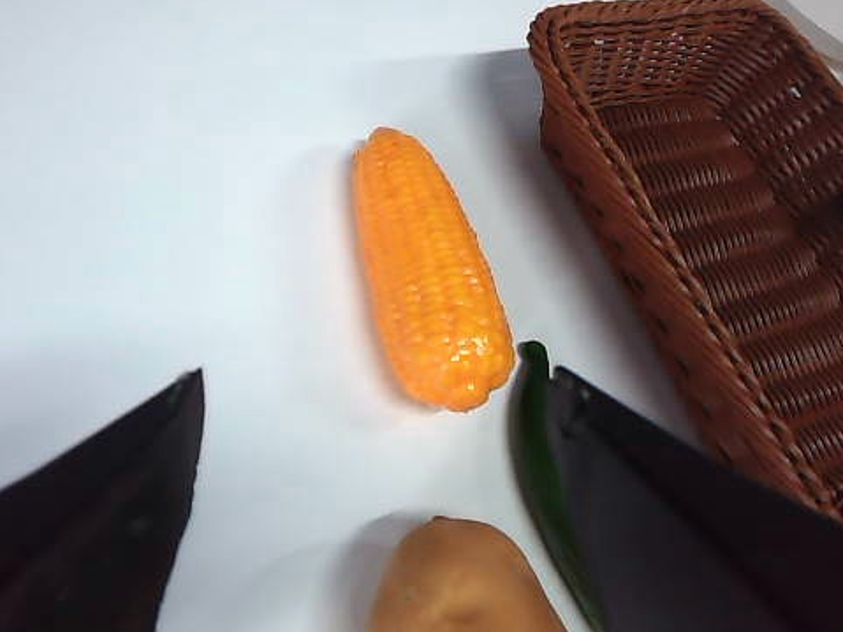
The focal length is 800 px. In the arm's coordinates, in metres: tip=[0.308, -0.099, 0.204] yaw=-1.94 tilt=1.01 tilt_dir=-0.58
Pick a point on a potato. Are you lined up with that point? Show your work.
Potato: at (472, 595)
Spot straight below the gripper: (214, 609)
Offset right in the picture: about 0.068 m
Offset up in the picture: about -0.005 m
Picture right, in the arm's axes = (cos(yaw), sin(yaw)) = (cos(-1.94), sin(-1.94)) = (-0.361, -0.933)
Picture up, in the arm's axes = (-sin(yaw), cos(yaw)) = (0.933, -0.361)
Move = offset right * picture right + offset up * picture up = 0.068 * (-0.361, -0.933) + (-0.005) * (0.933, -0.361) = (-0.029, -0.062) m
New position = tip + move = (0.308, -0.099) + (-0.029, -0.062) = (0.279, -0.161) m
Length of the move = sqrt((-0.029)^2 + (-0.062)^2) = 0.068 m
Lined up (within 0.02 m)? 0.068 >= 0.02, so no
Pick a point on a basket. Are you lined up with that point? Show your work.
Basket: at (736, 271)
Spot straight below the gripper: (214, 609)
Offset right in the picture: about 0.247 m
Offset up in the picture: about 0.167 m
Picture right, in the arm's axes = (cos(yaw), sin(yaw)) = (cos(-1.94), sin(-1.94)) = (-0.361, -0.933)
Picture up, in the arm's axes = (-sin(yaw), cos(yaw)) = (0.933, -0.361)
Move = offset right * picture right + offset up * picture up = 0.247 * (-0.361, -0.933) + 0.167 * (0.933, -0.361) = (0.067, -0.291) m
New position = tip + move = (0.308, -0.099) + (0.067, -0.291) = (0.375, -0.390) m
Length of the move = sqrt(0.067^2 + (-0.291)^2) = 0.299 m
Lined up (within 0.02 m)? 0.299 >= 0.02, so no
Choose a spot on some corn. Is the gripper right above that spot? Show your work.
Corn: at (426, 271)
Spot straight below the gripper: (214, 609)
Offset right in the picture: about 0.064 m
Offset up in the picture: about 0.117 m
Picture right, in the arm's axes = (cos(yaw), sin(yaw)) = (cos(-1.94), sin(-1.94)) = (-0.361, -0.933)
Picture up, in the arm's axes = (-sin(yaw), cos(yaw)) = (0.933, -0.361)
Move = offset right * picture right + offset up * picture up = 0.064 * (-0.361, -0.933) + 0.117 * (0.933, -0.361) = (0.086, -0.102) m
New position = tip + move = (0.308, -0.099) + (0.086, -0.102) = (0.394, -0.201) m
Length of the move = sqrt(0.086^2 + (-0.102)^2) = 0.133 m
Lined up (within 0.02 m)? 0.133 >= 0.02, so no
